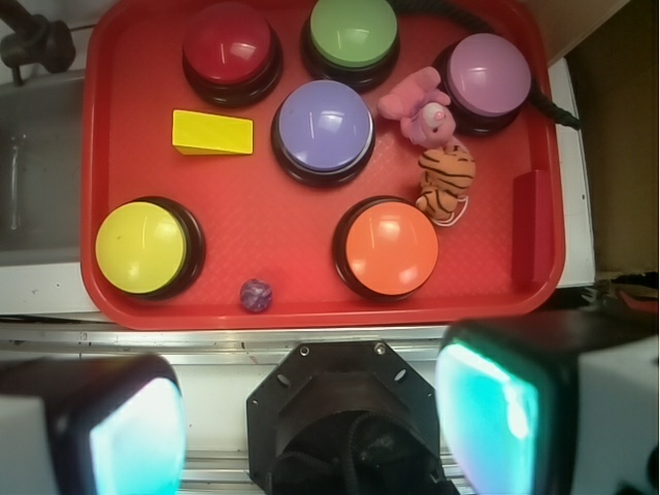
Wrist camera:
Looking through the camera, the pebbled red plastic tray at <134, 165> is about 11.3 inches away.
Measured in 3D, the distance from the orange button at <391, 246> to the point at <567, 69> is 10.3 inches.
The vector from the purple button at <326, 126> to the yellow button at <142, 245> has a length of 6.5 inches.
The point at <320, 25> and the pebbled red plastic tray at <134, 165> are 7.6 inches apart.
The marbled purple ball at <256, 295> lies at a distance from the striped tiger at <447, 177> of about 6.7 inches.
